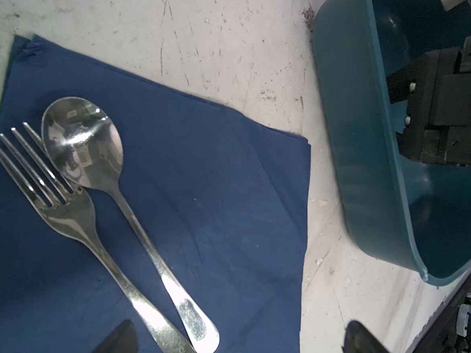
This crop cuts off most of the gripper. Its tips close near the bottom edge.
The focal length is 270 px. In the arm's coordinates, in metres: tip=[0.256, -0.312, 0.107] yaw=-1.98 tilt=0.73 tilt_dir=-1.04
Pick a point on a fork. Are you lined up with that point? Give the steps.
Fork: at (65, 205)
Going straight down, the gripper lands at: (177, 284)
Error right in the image: about -0.061 m
Error up in the image: about 0.045 m
Image right, in the arm's axes = (cos(yaw), sin(yaw)) = (cos(-1.98), sin(-1.98)) = (-0.398, -0.917)
Image up, in the arm's axes = (-sin(yaw), cos(yaw)) = (0.917, -0.398)
Move = error right * image right + error up * image up = -0.061 * (-0.398, -0.917) + 0.045 * (0.917, -0.398) = (0.066, 0.038) m
New position = tip + move = (0.256, -0.312) + (0.066, 0.038) = (0.322, -0.274) m
Length of the move = sqrt(0.066^2 + 0.038^2) = 0.076 m
Lined up (within 0.02 m)? 0.076 >= 0.02, so no
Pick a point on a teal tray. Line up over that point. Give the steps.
Teal tray: at (444, 197)
Going straight down, the gripper lands at: (177, 284)
Error right in the image: about 0.282 m
Error up in the image: about 0.055 m
Image right, in the arm's axes = (cos(yaw), sin(yaw)) = (cos(-1.98), sin(-1.98)) = (-0.398, -0.917)
Image up, in the arm's axes = (-sin(yaw), cos(yaw)) = (0.917, -0.398)
Move = error right * image right + error up * image up = 0.282 * (-0.398, -0.917) + 0.055 * (0.917, -0.398) = (-0.062, -0.280) m
New position = tip + move = (0.256, -0.312) + (-0.062, -0.280) = (0.194, -0.592) m
Length of the move = sqrt((-0.062)^2 + (-0.280)^2) = 0.287 m
Already lined up (within 0.02 m)? 0.287 >= 0.02, so no
